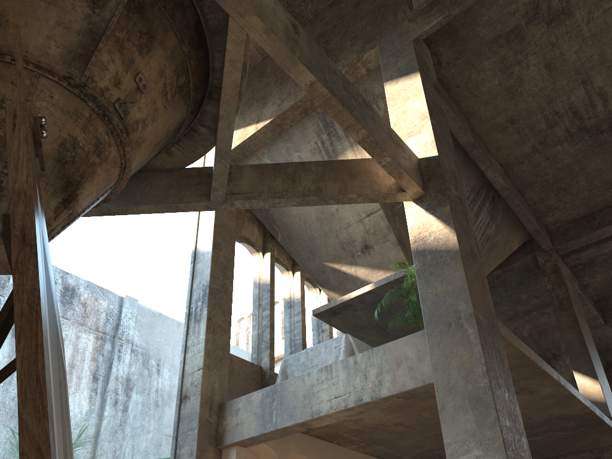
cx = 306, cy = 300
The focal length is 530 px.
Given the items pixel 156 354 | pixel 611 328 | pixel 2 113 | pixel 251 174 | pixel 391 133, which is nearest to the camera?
pixel 2 113

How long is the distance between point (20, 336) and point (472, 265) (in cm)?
627

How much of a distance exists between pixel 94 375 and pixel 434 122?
45286 mm

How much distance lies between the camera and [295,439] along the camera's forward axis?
9257mm

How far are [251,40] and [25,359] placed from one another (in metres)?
12.1

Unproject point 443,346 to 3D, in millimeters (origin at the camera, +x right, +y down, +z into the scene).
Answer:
(1527, 514, 5820)

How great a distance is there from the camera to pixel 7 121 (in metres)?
0.63

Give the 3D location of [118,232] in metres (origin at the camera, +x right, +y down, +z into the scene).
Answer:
(-9.19, -3.35, 25.75)

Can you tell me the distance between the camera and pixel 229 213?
35.0 feet

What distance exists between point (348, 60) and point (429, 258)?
15.7 ft

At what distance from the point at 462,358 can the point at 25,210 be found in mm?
5462

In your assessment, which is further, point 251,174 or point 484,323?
point 251,174

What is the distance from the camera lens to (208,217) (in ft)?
34.2

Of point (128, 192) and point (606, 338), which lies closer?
point (128, 192)

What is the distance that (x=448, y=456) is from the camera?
530 cm

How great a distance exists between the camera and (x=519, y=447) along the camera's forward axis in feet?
17.3

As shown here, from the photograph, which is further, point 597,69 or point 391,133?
point 597,69

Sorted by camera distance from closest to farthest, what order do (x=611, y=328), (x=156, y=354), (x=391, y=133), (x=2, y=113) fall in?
1. (x=2, y=113)
2. (x=391, y=133)
3. (x=611, y=328)
4. (x=156, y=354)

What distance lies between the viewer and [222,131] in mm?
5893

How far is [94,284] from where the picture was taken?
1932 inches

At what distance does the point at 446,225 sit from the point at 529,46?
487cm

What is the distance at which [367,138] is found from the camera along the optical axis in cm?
604

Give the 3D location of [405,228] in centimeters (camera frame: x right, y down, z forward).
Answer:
(198, -144, 1045)
